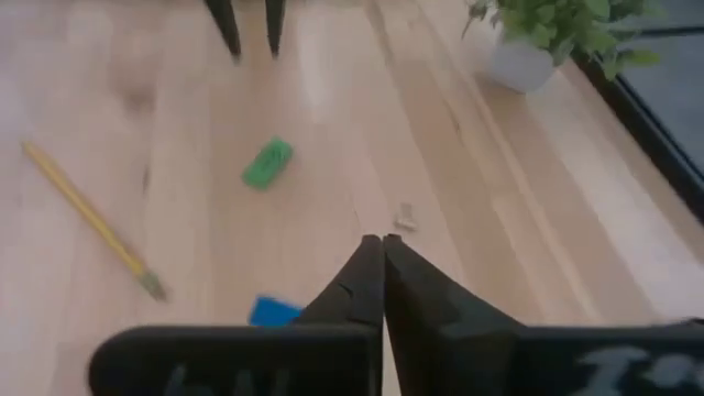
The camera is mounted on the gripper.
Looking at point (268, 282) and point (397, 306), the one further back is point (268, 282).
The range from the camera to point (626, 268) is 29.4 centimeters.
The distance from the camera to point (209, 133) is 32.2 centimeters.
As for point (662, 257) and point (79, 347), the farther away is point (662, 257).
The photo places point (314, 122) at a depth of 34.0 centimeters.
The vector from point (79, 347) to point (268, 282) has a length of 12.3 centimeters.
